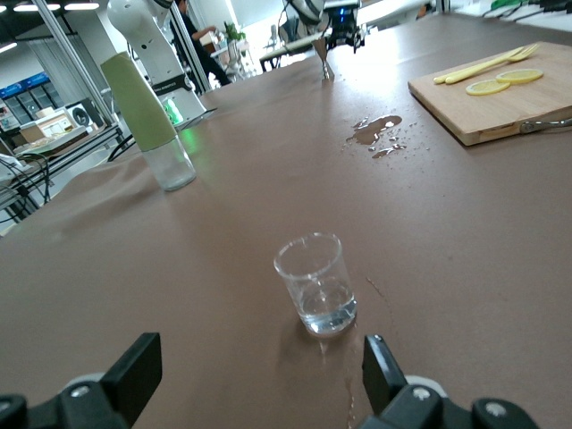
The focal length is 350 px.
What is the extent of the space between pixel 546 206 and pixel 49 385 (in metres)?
0.459

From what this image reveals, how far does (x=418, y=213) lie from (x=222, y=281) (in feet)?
0.682

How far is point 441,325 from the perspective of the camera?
0.750 feet

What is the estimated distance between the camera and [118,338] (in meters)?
0.328

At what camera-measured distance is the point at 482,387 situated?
0.189 metres

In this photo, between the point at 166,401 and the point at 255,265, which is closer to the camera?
the point at 166,401

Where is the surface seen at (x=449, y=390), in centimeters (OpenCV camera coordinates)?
(9.1, 9.8, 19.3)

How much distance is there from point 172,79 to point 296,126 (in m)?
0.588

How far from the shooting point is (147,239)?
0.495 m

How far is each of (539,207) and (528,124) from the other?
155 millimetres

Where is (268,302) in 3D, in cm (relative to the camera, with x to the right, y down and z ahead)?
(-1.7, 7.6, 30.2)

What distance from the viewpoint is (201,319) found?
0.313 meters

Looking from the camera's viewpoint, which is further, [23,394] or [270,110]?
[270,110]

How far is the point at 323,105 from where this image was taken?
803 mm

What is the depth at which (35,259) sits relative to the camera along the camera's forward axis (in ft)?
1.872

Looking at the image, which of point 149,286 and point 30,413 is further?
point 149,286

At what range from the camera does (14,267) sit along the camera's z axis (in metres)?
0.569
